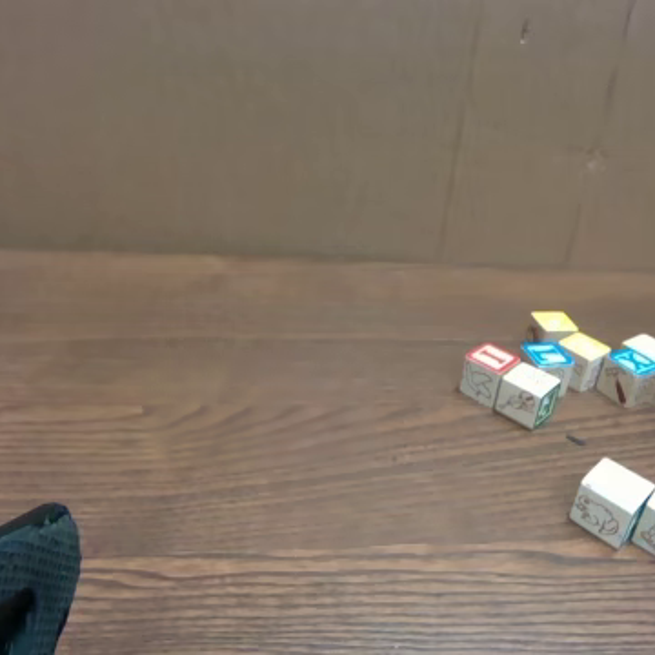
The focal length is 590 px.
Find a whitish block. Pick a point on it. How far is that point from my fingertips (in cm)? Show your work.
Where the fingertips would meet: at (370, 538), depth ≈ 9.5 cm
Whitish block: at (615, 490), depth ≈ 31.4 cm
Ahead = object depth - fingertip depth = 31.4 - 9.5 = 21.9 cm
Right of the fingertips ≈ 12.9 cm
Down from the fingertips ≈ 5.2 cm
Straight-line distance = sqrt(ahead^2 + right^2 + down^2) = sqrt(21.9^2 + 12.9^2 + 5.2^2) = 25.9 cm
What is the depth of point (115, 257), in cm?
58.2
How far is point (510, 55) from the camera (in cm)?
54.7
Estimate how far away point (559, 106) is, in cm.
57.4
